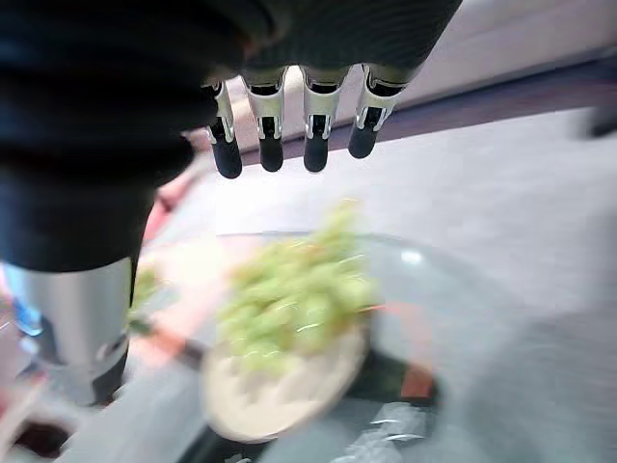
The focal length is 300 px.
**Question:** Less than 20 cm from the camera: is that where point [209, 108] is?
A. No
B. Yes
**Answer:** B

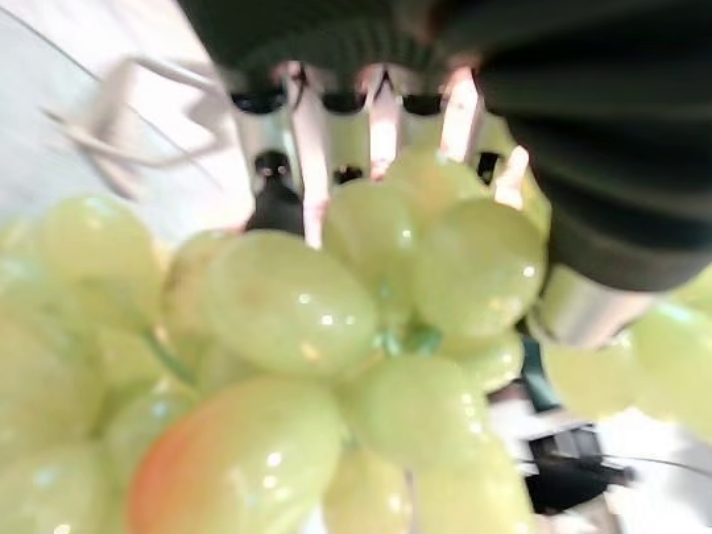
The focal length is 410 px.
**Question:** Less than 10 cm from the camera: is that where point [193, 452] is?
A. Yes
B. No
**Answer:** A

